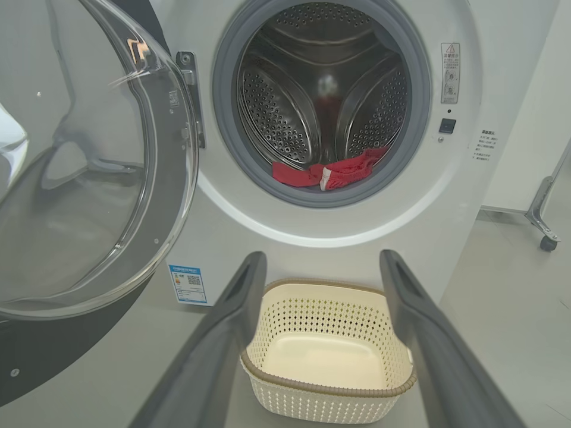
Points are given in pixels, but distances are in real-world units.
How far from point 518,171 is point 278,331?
3.529ft

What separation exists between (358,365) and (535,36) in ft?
1.98

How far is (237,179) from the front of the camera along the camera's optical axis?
0.52m

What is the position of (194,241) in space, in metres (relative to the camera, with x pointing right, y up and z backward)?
(-0.174, -0.054, -0.581)

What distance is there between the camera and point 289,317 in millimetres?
608

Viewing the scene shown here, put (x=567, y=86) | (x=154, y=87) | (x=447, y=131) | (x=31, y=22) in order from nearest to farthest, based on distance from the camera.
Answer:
(x=31, y=22) < (x=154, y=87) < (x=447, y=131) < (x=567, y=86)

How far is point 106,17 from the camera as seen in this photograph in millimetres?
291

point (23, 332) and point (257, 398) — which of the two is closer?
point (23, 332)

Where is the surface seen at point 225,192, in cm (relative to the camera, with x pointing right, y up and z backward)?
(-10.5, 3.6, -53.2)

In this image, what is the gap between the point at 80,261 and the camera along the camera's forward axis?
1.011ft

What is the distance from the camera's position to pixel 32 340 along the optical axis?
0.28 meters

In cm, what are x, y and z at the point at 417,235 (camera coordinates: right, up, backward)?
(24.4, -4.0, -51.1)

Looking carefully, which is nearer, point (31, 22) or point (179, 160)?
point (31, 22)

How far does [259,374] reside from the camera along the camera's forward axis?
0.39 metres

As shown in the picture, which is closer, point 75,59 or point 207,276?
point 75,59

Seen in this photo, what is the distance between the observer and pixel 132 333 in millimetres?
547

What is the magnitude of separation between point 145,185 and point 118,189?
0.100 ft

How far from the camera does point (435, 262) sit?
0.53 metres

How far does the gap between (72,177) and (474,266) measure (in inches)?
45.06

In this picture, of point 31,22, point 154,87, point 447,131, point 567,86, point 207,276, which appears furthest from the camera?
point 567,86

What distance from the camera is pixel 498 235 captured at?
1.11 metres

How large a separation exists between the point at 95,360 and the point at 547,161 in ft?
4.72

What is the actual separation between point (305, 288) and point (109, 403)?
0.36m
